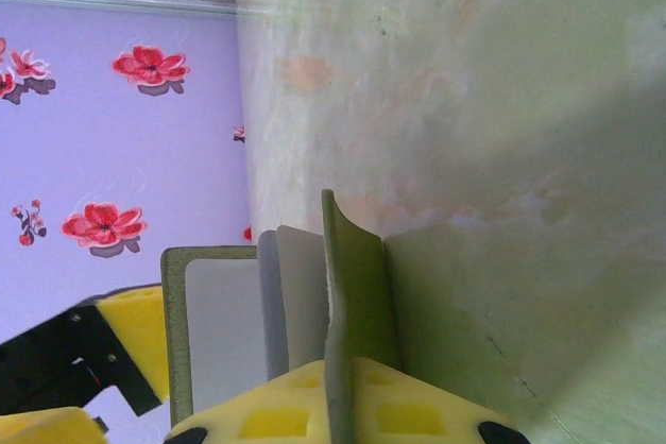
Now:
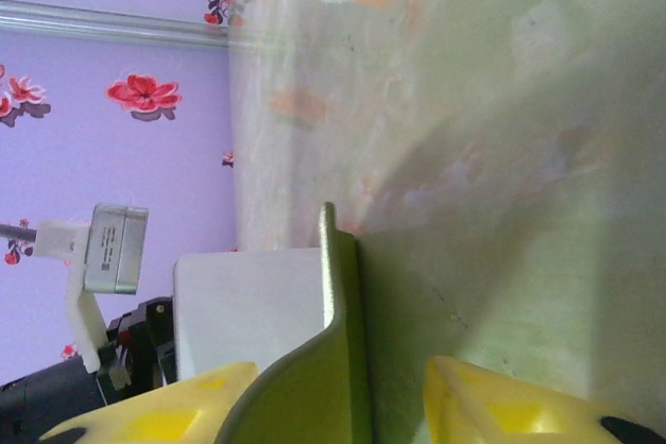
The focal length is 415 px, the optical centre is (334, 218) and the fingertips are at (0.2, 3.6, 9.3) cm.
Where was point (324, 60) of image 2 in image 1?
[348, 41]
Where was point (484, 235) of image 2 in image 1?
[569, 294]
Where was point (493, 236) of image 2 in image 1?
[582, 298]
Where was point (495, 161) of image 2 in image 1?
[589, 207]
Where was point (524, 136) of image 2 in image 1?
[639, 184]
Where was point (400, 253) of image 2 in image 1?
[445, 284]
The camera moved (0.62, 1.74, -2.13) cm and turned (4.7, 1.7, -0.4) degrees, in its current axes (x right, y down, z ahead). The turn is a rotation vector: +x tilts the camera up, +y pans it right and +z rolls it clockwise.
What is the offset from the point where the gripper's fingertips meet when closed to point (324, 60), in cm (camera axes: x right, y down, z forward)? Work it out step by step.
Same point in image 1: (348, 41)
Lens distortion: small
With the camera's turn undone = (348, 41) rotated by (-4.7, -1.7, 0.4) degrees = (337, 80)
Parallax in y = 80 - 60 = 20 px
Pixels from centre = 80 - 218 = -138 px
Depth = (focal length * move down - pixels from centre * move ahead) / parallax = (415 * 1.74 - (-138) * (-2.13)) / 20 = (722.1 - 293.94) / 20 = 428.16 / 20 = 21.4 cm
Right of the camera = (x - centre x) * depth / focal length = (324 - 334) * 21.4 / 415 = -0.5 cm
Down from the camera = (y - centre y) * depth / focal length = (60 - 218) * 21.4 / 415 = -8.1 cm
From the fingertips = (right, down, depth) - fingertips = (-0.5, -8.1, 21.4) - (0.2, 3.6, 9.3) = (-0.7, -11.7, 12.1) cm
Would the fingertips close on that exact spot? no
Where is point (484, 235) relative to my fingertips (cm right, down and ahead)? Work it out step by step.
Same point in image 1: (569, 294)
Lens distortion: small
With the camera's turn undone = (569, 294) rotated by (-4.7, -1.7, 0.4) degrees = (557, 330)
Parallax in y = 330 - 235 = 95 px
Pixels from centre = 330 - 218 = 112 px
Depth = (focal length * move down - pixels from centre * move ahead) / parallax = (415 * 1.74 - 112 * (-2.13)) / 95 = (722.1 - (-238.56)) / 95 = 960.66 / 95 = 10.1 cm
Right of the camera = (x - centre x) * depth / focal length = (484 - 334) * 10.1 / 415 = 3.7 cm
Down from the camera = (y - centre y) * depth / focal length = (235 - 218) * 10.1 / 415 = 0.4 cm
From the fingertips = (right, down, depth) - fingertips = (3.7, 0.4, 10.1) - (0.2, 3.6, 9.3) = (3.5, -3.2, 0.8) cm
Would the fingertips close on that exact spot? no
